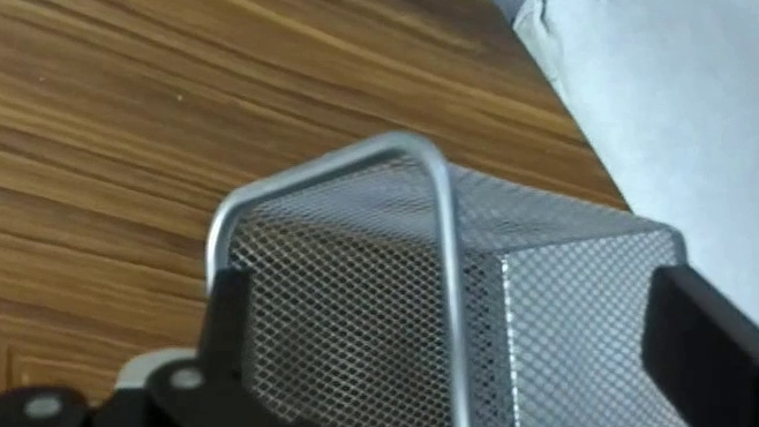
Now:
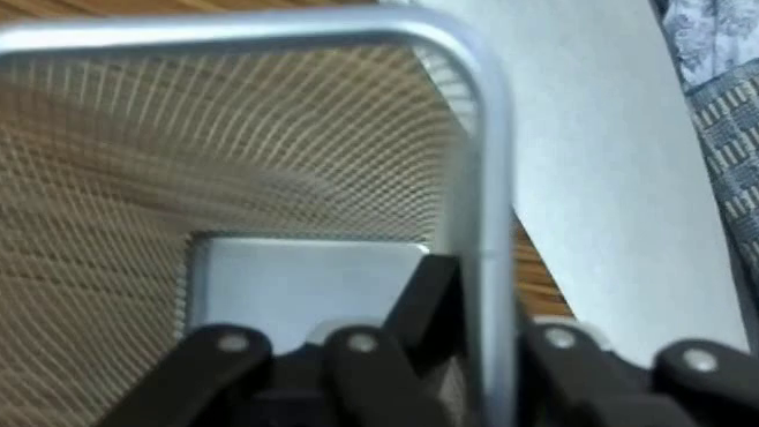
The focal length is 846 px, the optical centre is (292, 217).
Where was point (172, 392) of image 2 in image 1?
on the gripper
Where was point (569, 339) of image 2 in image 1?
on the gripper
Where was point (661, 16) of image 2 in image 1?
out of view
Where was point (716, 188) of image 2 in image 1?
out of view
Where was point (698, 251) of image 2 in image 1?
out of view
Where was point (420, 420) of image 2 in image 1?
on the gripper
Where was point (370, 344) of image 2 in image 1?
on the gripper
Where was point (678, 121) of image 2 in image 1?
out of view
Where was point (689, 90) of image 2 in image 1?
out of view
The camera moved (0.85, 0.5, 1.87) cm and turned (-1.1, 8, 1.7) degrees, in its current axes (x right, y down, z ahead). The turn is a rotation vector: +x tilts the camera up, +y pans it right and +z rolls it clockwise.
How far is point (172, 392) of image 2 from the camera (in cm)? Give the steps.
Match in image 1: it moves with the camera, so can't triangulate
Depth by eye: about 11.3 cm
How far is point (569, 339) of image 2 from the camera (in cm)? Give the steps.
Match in image 1: it moves with the camera, so can't triangulate
Depth by eye: about 12.7 cm
